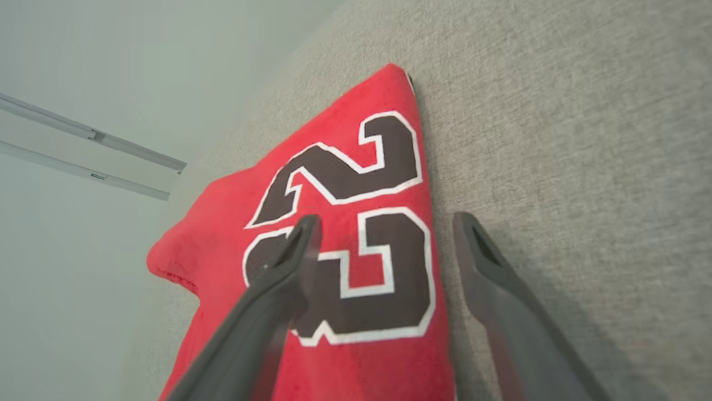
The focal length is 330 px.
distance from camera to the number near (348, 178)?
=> 0.128 meters
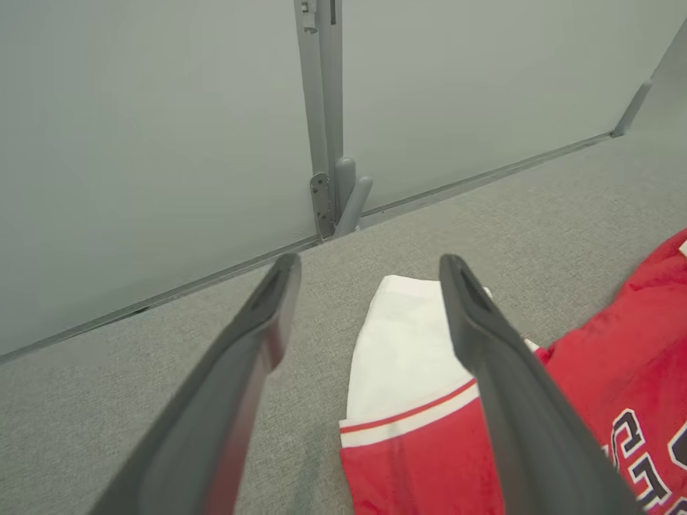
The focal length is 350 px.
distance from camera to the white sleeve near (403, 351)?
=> 0.275 meters
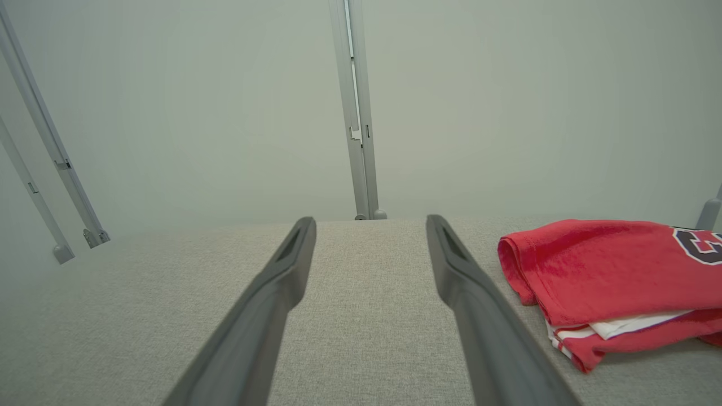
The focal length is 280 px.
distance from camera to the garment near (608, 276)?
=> 0.255 meters
